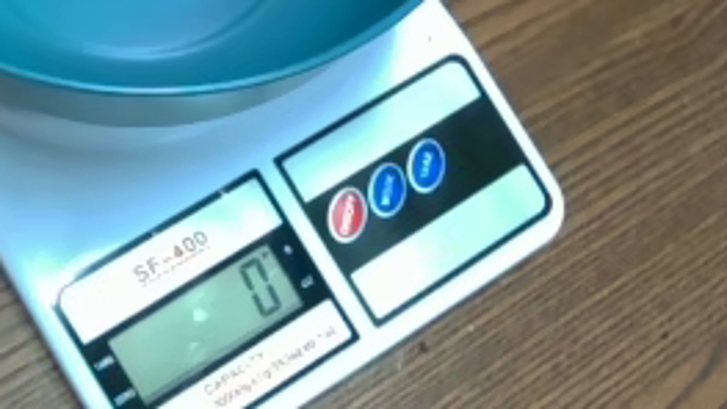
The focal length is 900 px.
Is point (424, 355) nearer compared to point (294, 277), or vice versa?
point (294, 277)

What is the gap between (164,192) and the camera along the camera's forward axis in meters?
0.242

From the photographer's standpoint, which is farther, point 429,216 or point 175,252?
point 429,216

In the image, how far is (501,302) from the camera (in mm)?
284

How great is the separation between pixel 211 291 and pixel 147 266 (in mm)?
19

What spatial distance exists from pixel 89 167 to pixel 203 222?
34 mm

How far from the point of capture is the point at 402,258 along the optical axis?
26.2cm

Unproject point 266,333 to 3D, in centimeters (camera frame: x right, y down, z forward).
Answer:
(-2.7, 3.5, 24.5)

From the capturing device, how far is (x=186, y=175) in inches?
9.64

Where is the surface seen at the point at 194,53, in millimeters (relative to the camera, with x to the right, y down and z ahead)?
(-45, -40, 236)

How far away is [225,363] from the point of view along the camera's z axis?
9.44 inches

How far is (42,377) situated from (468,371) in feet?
0.408

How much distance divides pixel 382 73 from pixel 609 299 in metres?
0.100

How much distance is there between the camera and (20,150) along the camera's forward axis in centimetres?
23.2

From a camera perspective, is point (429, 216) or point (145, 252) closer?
point (145, 252)

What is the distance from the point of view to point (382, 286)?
0.259 metres

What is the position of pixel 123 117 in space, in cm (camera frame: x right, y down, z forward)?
(-5.1, -1.8, 18.5)

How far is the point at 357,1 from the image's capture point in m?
0.223

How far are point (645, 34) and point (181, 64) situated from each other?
0.169 meters

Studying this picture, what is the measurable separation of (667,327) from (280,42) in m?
0.153

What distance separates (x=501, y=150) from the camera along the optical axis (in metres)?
0.278
